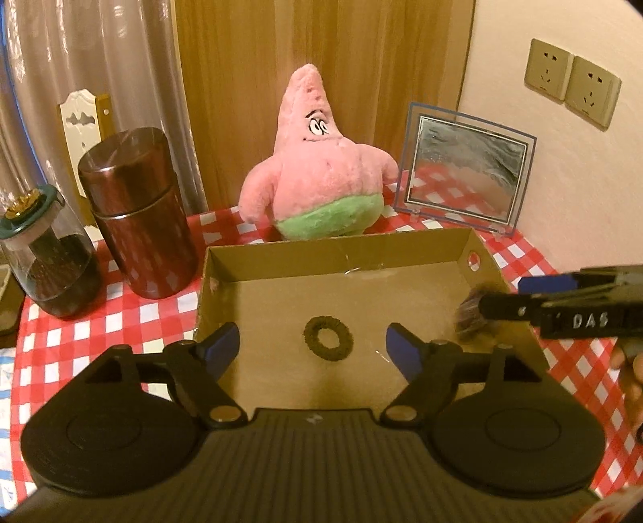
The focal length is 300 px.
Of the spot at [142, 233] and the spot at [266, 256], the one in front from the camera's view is the spot at [142, 233].
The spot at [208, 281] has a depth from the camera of 31 centimetres.
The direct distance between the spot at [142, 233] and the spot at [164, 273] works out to 7 centimetres.
